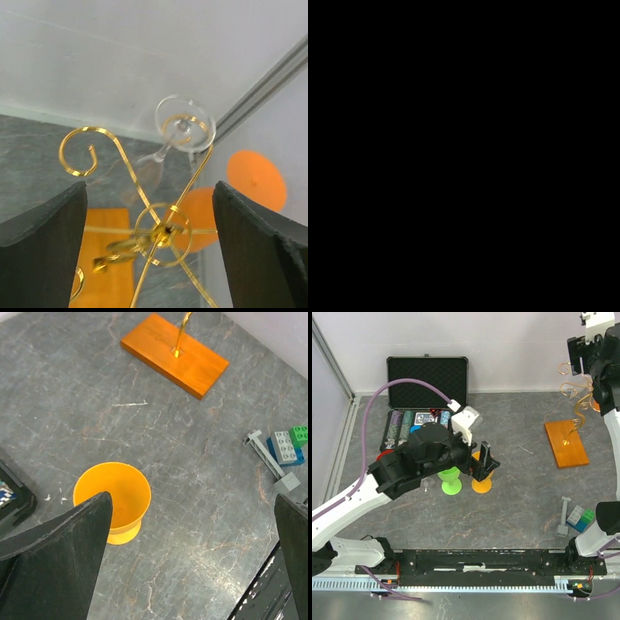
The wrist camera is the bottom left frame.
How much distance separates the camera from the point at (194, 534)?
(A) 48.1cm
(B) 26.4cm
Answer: (A)
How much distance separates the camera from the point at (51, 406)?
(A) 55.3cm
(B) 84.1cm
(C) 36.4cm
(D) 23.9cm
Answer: (A)
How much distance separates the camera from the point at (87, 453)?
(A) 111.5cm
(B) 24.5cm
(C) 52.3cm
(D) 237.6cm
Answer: (C)
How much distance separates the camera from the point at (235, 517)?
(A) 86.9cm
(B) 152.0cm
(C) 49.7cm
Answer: (C)
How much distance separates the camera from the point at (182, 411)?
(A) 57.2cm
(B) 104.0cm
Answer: (A)
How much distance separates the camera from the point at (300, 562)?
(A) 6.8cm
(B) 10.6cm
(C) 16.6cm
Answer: (B)
